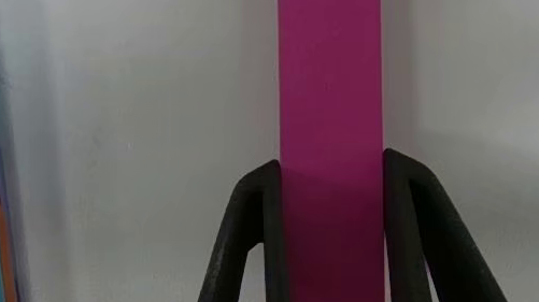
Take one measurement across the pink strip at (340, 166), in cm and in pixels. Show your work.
True size ≈ 1.7 cm
Edge pixels: (280, 168), (382, 166)
Size in pixels = √((382 − 280)² + (168 − 166)²) = 102 px
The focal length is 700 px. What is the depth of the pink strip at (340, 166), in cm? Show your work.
Distance from the camera = focal length × true size / size in pixels = 700 × 1.7 / 102 = 11.7 cm
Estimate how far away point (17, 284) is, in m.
0.132
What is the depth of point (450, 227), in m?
0.110
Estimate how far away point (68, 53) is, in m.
0.130
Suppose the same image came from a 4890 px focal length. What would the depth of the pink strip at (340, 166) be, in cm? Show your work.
Distance from the camera = focal length × true size / size in pixels = 4890 × 1.7 / 102 = 81.5 cm
